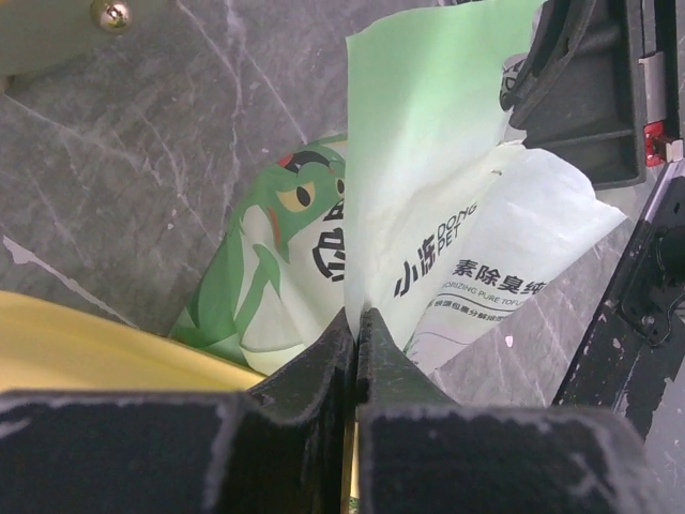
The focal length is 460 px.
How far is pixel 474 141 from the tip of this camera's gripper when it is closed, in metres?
0.08

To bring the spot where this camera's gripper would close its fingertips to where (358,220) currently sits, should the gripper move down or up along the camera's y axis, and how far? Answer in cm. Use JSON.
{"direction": "up", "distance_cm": 2.9}

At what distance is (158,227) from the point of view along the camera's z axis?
344 millimetres

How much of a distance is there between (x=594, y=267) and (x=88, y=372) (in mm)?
454

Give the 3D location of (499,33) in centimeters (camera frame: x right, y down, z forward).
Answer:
(5.6, -8.0, 16.0)

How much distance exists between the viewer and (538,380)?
423 mm

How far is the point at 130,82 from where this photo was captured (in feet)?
1.16

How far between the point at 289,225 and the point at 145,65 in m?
0.21

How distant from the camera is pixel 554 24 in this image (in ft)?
0.69

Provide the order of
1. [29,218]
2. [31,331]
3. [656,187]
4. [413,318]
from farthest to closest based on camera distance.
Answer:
1. [656,187]
2. [29,218]
3. [31,331]
4. [413,318]

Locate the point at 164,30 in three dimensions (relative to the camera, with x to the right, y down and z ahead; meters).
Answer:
(-0.136, -0.174, 0.365)

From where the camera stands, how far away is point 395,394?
0.08 metres

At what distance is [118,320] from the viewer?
328mm

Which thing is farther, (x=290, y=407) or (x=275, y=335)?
(x=275, y=335)

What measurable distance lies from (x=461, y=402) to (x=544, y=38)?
29.6 cm

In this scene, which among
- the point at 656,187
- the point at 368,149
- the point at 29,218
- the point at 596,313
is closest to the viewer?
the point at 368,149

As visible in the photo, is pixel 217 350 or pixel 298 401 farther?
pixel 217 350

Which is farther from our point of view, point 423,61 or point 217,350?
point 217,350

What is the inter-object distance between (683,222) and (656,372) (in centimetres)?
17.8

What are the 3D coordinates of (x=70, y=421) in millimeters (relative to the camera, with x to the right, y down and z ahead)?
(-20, 12, 35)

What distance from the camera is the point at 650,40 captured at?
0.545 ft

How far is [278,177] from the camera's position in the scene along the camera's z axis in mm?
266

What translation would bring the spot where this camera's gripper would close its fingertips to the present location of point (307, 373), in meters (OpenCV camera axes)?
(-0.013, 0.004, -0.058)

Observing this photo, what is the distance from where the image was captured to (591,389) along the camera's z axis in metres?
0.44

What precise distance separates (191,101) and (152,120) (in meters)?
0.03

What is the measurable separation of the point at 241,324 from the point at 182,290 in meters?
0.11

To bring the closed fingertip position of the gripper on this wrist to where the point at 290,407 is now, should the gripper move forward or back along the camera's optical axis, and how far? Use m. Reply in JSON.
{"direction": "back", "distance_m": 0.076}
